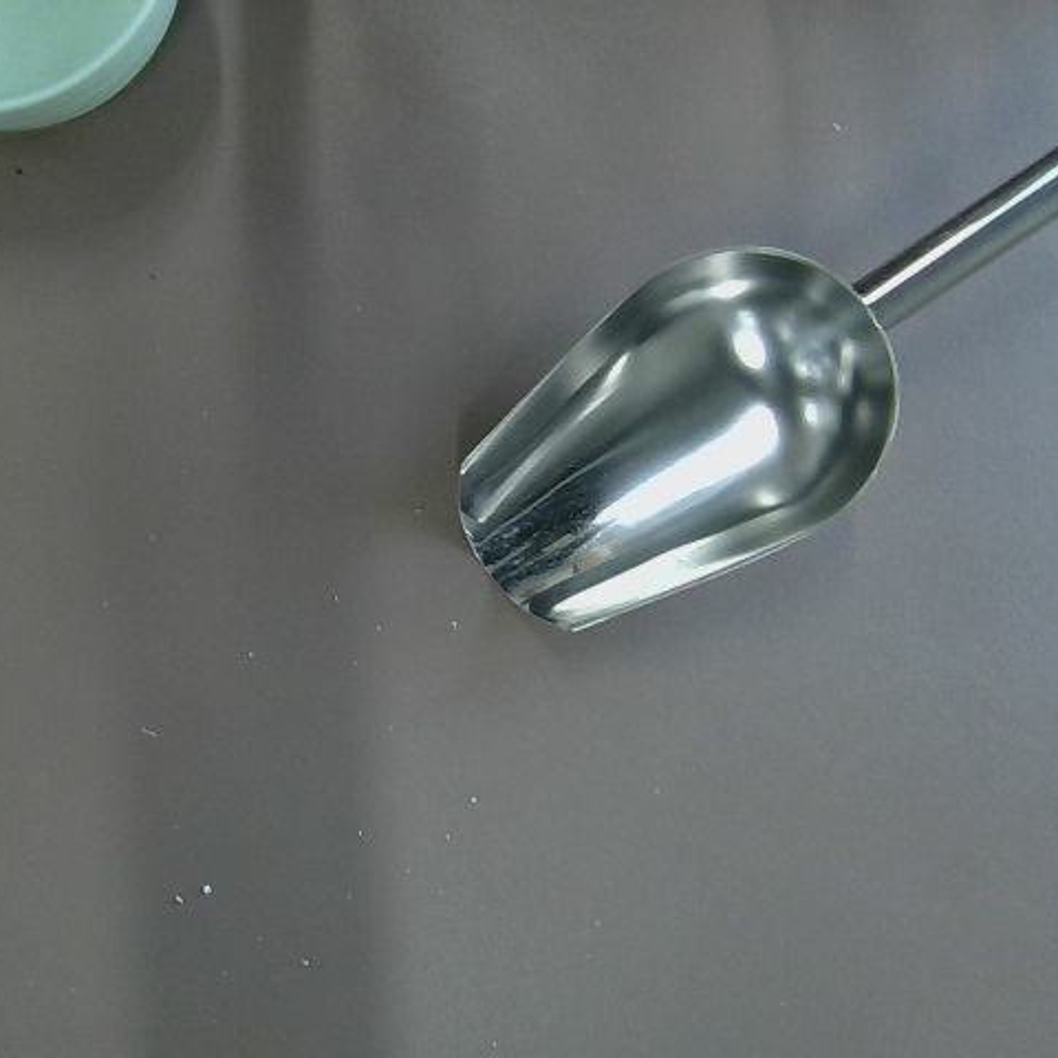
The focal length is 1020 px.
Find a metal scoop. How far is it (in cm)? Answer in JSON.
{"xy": [721, 413], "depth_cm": 33.7}
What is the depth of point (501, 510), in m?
0.35
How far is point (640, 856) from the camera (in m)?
0.36
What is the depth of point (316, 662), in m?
0.37
